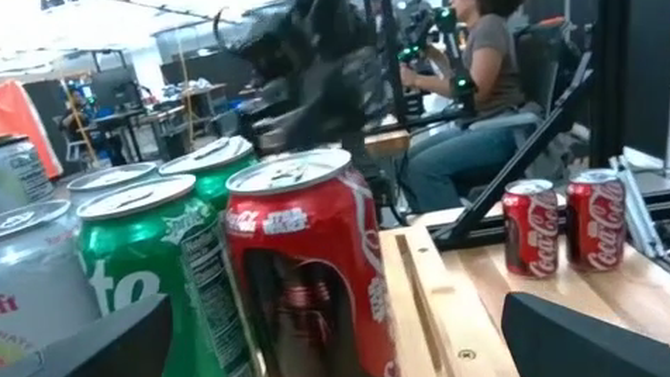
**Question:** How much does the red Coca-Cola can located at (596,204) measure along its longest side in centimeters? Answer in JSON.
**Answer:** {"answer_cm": 13.0}

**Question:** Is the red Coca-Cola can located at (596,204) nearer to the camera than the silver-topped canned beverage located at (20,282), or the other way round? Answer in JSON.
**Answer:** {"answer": "silver-topped canned beverage"}

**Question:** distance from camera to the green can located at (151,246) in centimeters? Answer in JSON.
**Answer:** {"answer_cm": 18.3}

